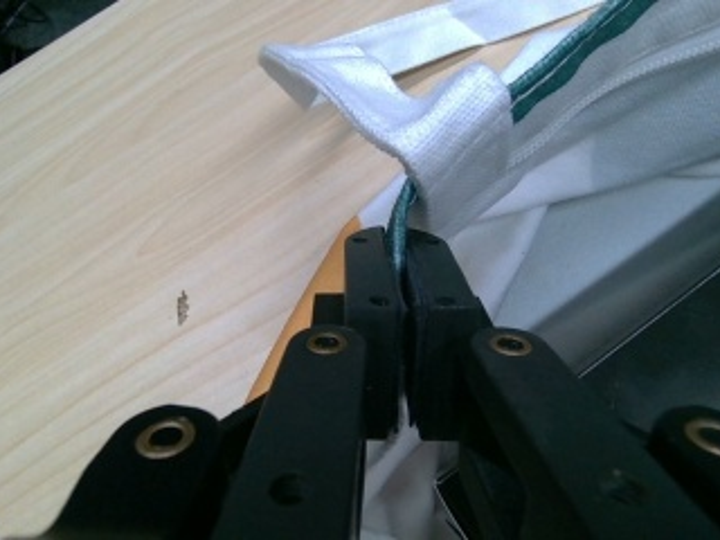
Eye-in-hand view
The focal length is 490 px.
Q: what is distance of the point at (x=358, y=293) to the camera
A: 9.0 centimeters
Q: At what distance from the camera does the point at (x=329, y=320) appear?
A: 9.3 centimeters
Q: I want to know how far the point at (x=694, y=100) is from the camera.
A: 13.6 centimeters
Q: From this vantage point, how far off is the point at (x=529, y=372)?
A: 7.0 centimeters
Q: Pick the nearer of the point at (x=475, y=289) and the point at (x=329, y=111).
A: the point at (x=475, y=289)
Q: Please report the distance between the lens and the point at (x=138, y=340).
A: 21.9 centimeters
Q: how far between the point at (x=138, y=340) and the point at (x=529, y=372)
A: 19.5 centimeters
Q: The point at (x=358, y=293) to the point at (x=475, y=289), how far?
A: 11.2 centimeters
